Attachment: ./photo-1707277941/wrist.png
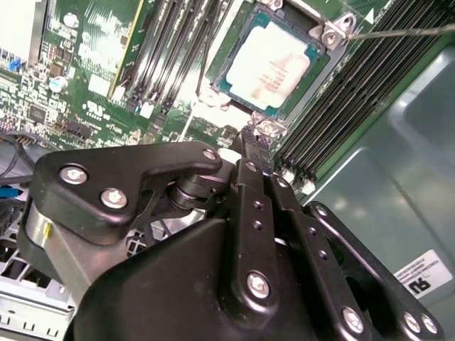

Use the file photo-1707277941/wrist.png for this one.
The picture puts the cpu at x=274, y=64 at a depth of 7.0 inches.
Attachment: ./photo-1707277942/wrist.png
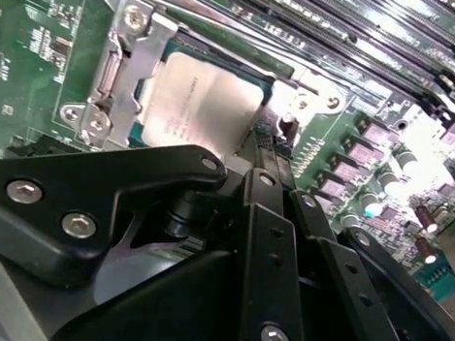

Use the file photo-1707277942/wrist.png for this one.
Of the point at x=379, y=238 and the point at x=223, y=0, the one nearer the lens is the point at x=223, y=0.
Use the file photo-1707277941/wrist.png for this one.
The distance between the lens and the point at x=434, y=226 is 5.4 inches.
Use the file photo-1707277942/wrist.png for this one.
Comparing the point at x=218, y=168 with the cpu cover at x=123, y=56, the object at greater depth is the cpu cover at x=123, y=56.
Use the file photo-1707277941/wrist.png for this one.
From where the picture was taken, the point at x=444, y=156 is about 5.9 inches away.
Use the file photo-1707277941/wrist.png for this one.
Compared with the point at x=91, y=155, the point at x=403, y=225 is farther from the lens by 2.9 inches.
